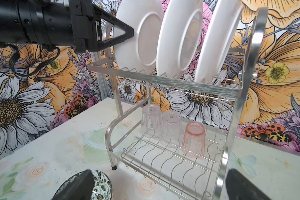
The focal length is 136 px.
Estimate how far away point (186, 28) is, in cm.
23.2
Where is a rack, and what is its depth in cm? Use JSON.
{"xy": [253, 54], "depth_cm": 19.2}
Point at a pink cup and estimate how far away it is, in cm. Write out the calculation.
Location: (194, 139)
Endpoints: (182, 140), (205, 140)
Size in pixels = 205 − 182 = 23 px
True size ≈ 6.6 cm
Depth = focal length × true size ÷ size in pixels = 136 × 6.6 ÷ 23 = 39.0 cm
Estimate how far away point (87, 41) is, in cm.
21.3
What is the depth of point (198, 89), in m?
0.184
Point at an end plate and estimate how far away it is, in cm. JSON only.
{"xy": [137, 33], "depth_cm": 27.6}
